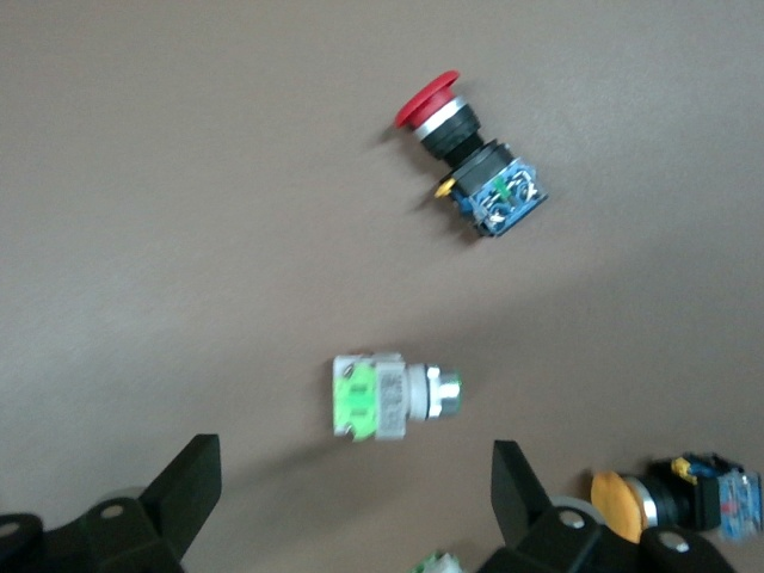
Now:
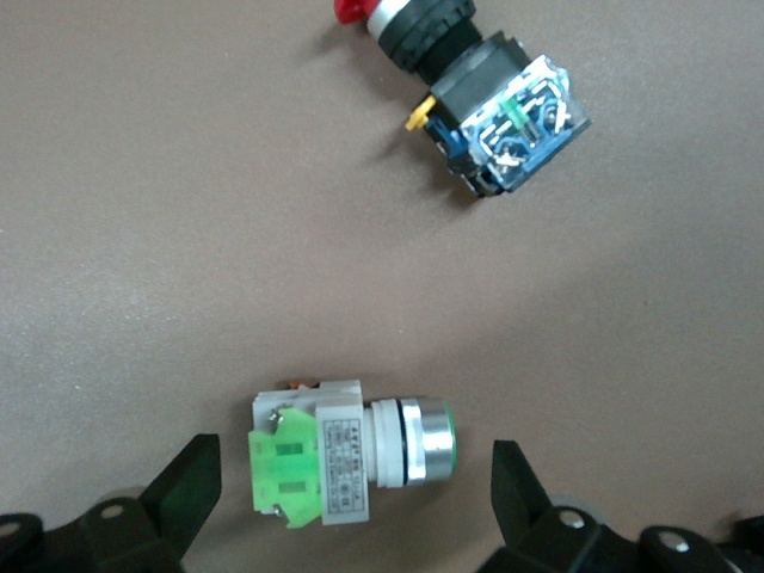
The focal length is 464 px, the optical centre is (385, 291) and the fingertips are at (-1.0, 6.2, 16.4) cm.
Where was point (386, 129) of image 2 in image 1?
[421, 191]
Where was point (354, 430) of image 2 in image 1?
[399, 377]
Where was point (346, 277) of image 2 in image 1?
[392, 285]
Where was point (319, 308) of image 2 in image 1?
[374, 304]
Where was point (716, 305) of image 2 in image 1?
[638, 311]
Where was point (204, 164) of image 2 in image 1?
[304, 209]
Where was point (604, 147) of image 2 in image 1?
[563, 206]
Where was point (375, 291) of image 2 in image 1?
[411, 295]
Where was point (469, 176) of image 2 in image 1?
[473, 224]
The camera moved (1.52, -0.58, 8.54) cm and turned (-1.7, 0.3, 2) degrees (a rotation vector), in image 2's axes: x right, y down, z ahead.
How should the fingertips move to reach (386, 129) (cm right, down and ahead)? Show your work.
In image 1: (421, 191)
Lens distortion: small
Without the rotation = (421, 191) rotated by (1.7, -0.3, -2) degrees = (415, 175)
Shift in y = 175 - 129 = 46 px
Pixels from centre = 175 - 291 = -116 px
Depth = (focal length * move down - pixels from centre * move ahead) / shift = (464 * (-0.58) - (-116) * 8.54) / 46 = (-269.12 - (-990.64)) / 46 = 721.52 / 46 = 15.7 cm
Right of the camera = (x - centre x) * depth / focal length = (386 - 385) * 15.7 / 464 = 0.0 cm
Down from the camera = (y - centre y) * depth / focal length = (129 - 291) * 15.7 / 464 = -5.5 cm
Offset = (right, down, depth) - fingertips = (0.0, -5.5, 15.7) - (-1.0, 6.2, 16.4) = (1.0, -11.7, -0.7) cm
Between the fingers? no
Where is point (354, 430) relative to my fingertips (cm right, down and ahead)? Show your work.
In image 1: (399, 377)
Lens distortion: small
Without the rotation = (399, 377) rotated by (1.7, -0.3, -2) degrees = (399, 362)
Shift in y = 362 - 430 = -68 px
Pixels from centre = 362 - 291 = 71 px
Depth = (focal length * move down - pixels from centre * move ahead) / shift = (464 * (-0.58) - 71 * 8.54) / (-68) = (-269.12 - 606.34) / (-68) = -875.46 / (-68) = 12.9 cm
Right of the camera = (x - centre x) * depth / focal length = (354 - 385) * 12.9 / 464 = -0.9 cm
Down from the camera = (y - centre y) * depth / focal length = (430 - 291) * 12.9 / 464 = 3.9 cm
Offset = (right, down, depth) - fingertips = (-0.9, 3.9, 12.9) - (-1.0, 6.2, 16.4) = (0.1, -2.3, -3.5) cm
Between the fingers? no
